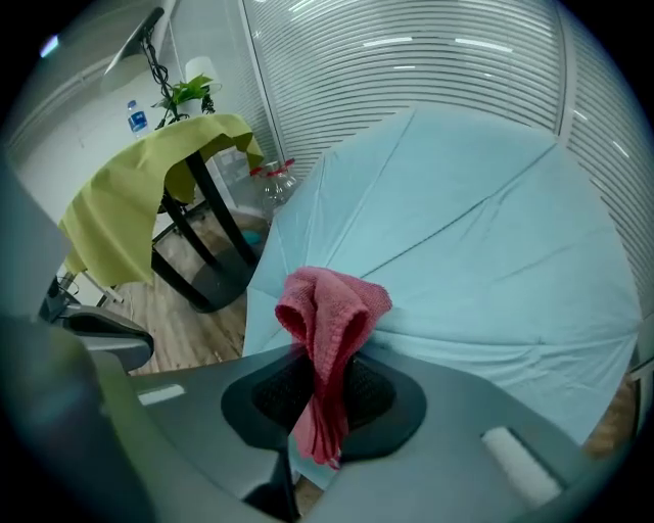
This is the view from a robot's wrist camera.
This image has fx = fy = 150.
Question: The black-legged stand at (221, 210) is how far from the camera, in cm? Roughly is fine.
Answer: It's roughly 69 centimeters from the lens.

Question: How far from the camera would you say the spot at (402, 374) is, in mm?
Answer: Looks like 56 millimeters.

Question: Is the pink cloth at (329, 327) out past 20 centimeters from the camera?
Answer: Nope.

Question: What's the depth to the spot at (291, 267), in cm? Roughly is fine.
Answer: Roughly 23 centimeters.

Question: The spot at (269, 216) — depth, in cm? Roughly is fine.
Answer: The spot at (269, 216) sits about 81 centimeters away.

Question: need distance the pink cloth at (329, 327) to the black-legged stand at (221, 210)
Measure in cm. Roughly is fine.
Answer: Just about 88 centimeters.

